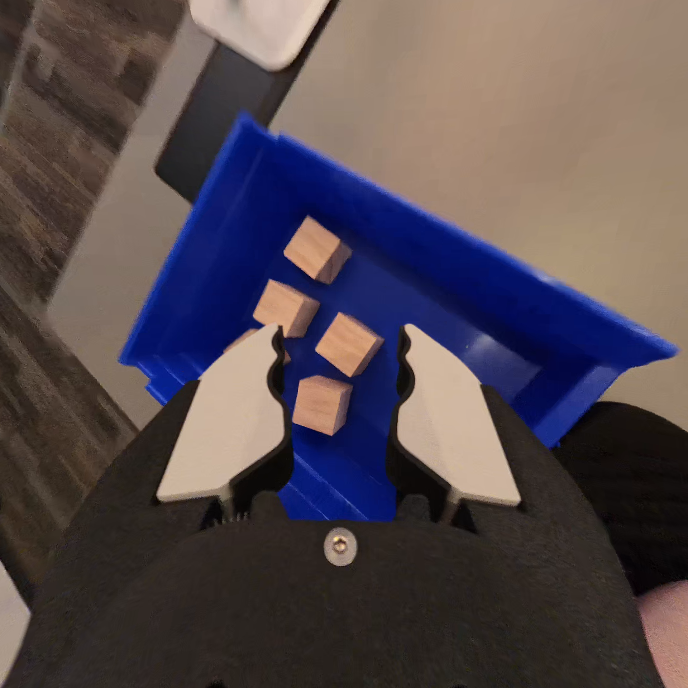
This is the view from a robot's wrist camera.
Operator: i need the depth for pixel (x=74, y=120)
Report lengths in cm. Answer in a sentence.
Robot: Measured from the camera, pixel (x=74, y=120) is 147.7 cm away.
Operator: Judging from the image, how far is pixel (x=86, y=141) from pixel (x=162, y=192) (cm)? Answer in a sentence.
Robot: In the real scene, pixel (x=86, y=141) and pixel (x=162, y=192) are separated by 174.9 cm, point to point.
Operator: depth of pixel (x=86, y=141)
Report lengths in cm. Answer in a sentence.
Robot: The distance between the lens and pixel (x=86, y=141) is 145.1 cm.
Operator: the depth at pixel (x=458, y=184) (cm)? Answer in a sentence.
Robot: Pixel (x=458, y=184) has a depth from the camera of 24.9 cm.
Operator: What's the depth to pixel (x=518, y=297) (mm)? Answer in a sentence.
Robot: Pixel (x=518, y=297) appears at a camera distance of 178 mm.
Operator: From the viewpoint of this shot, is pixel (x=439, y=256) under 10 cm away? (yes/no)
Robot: No.
